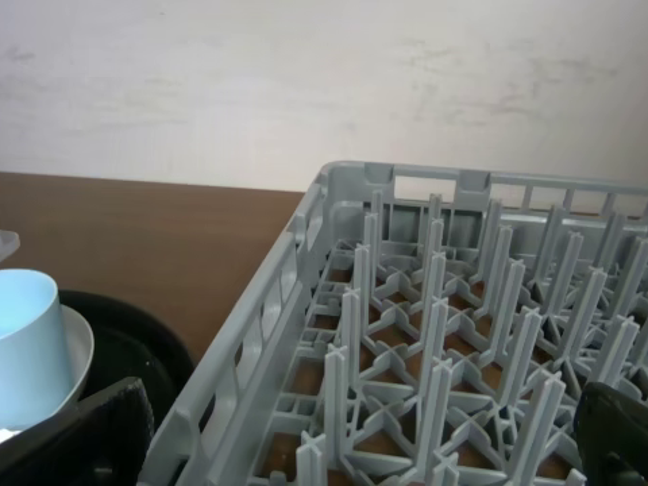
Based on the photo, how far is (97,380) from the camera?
1.080 feet

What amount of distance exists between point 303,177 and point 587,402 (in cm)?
56.1

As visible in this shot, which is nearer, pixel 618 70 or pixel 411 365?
pixel 411 365

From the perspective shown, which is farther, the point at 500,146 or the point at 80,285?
the point at 500,146

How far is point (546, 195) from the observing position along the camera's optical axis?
46.2cm

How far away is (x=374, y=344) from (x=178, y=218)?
13.61 inches

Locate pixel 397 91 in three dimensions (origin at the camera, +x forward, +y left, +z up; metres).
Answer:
(0.545, -0.093, 0.191)

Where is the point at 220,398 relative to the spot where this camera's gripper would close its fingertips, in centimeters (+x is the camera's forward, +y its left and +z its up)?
(12.5, 5.7, -4.2)

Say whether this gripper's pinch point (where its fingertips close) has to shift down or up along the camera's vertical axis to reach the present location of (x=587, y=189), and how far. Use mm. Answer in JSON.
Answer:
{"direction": "up", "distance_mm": 86}

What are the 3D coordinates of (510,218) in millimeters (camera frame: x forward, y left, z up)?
(437, -193, 26)

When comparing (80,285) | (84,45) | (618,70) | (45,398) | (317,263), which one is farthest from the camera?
(84,45)

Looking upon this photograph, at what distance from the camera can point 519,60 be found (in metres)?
0.50

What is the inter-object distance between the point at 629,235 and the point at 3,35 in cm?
79.3

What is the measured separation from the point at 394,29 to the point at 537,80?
0.599ft

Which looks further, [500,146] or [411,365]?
[500,146]

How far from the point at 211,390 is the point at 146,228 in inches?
15.48

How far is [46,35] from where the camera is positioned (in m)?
0.60

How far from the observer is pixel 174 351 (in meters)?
0.34

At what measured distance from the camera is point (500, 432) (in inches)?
10.25

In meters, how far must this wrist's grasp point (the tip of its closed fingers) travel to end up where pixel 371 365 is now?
0.24

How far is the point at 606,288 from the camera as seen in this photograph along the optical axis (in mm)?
390

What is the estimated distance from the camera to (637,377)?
29.7 cm

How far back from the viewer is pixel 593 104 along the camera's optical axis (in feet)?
1.66

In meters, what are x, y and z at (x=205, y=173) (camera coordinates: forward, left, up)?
(0.652, 0.170, 0.101)

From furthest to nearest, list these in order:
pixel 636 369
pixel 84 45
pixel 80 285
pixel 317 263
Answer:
pixel 84 45 > pixel 80 285 > pixel 317 263 > pixel 636 369

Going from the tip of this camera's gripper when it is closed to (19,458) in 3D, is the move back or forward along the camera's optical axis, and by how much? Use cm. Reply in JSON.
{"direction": "back", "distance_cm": 3.1}
